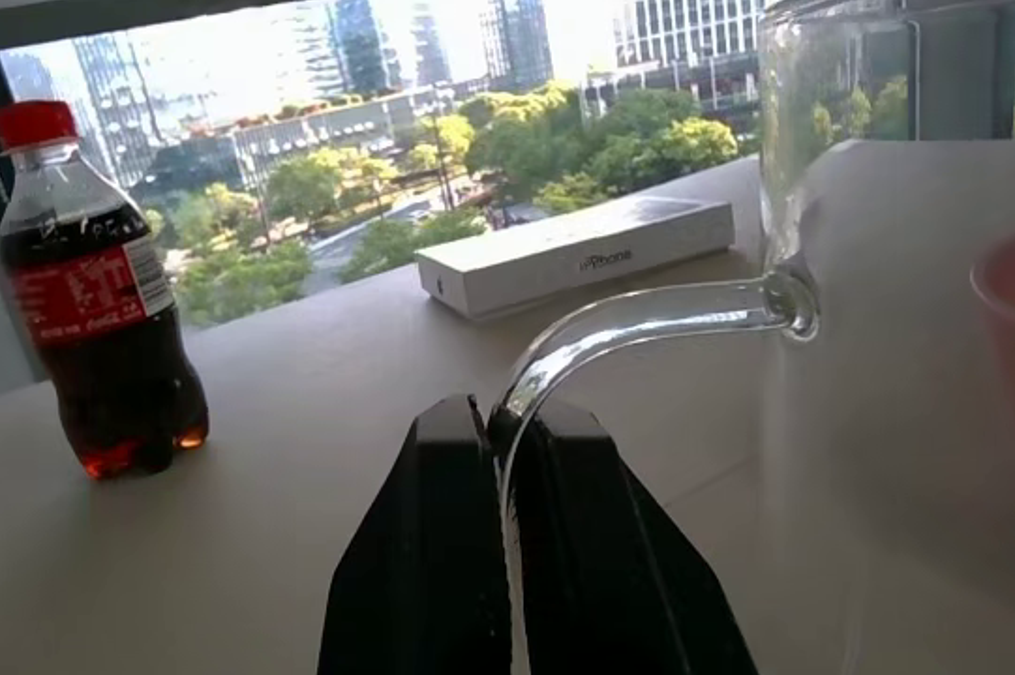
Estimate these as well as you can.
estimated width of the cola bottle - 2.2 inches
the cola bottle max extent - 6.3 inches
the cola bottle vs the white box farther - the white box
